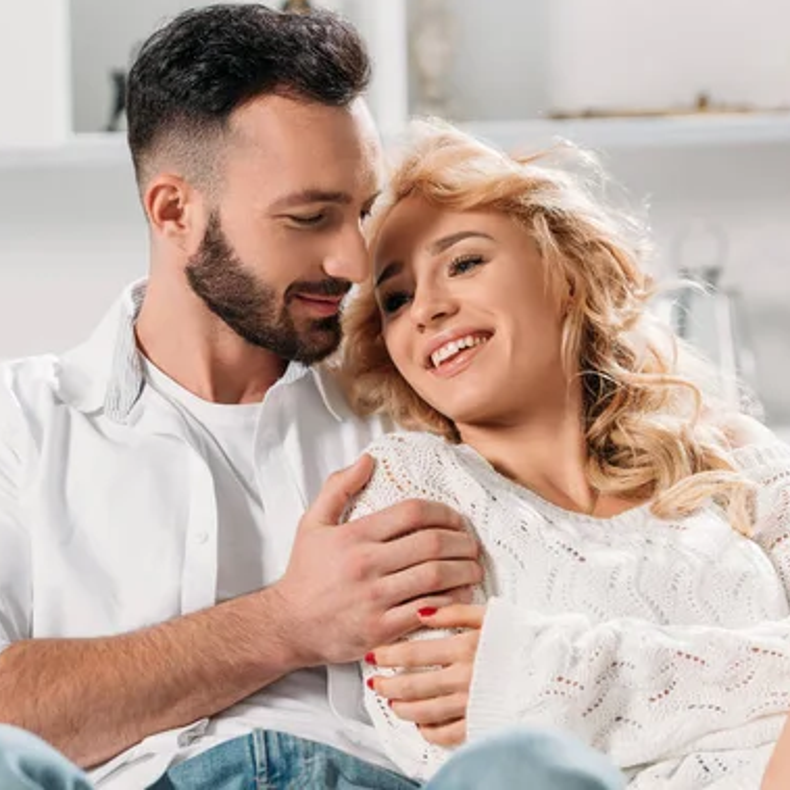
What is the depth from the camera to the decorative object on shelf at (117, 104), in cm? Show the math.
Edges: (119, 68), (115, 131)
Actual span across the line of sight ≈ 12.6 cm
Span in pixels = sqrt((119 - 115)^2 + (131 - 68)^2) = 63 px
Focal length ≈ 1840 px
Distance from the camera = focal length * actual span / span in pixels = 1840 * 12.6 / 63 = 368.0 cm
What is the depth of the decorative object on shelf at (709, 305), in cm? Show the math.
Edges: (701, 219), (746, 410)
Actual span across the line of sight ≈ 38.7 cm
Span in pixels = sqrt((746 - 701)^2 + (410 - 219)^2) = 196 px
Distance from the camera = focal length * actual span / span in pixels = 1840 * 38.7 / 196 = 363.3 cm
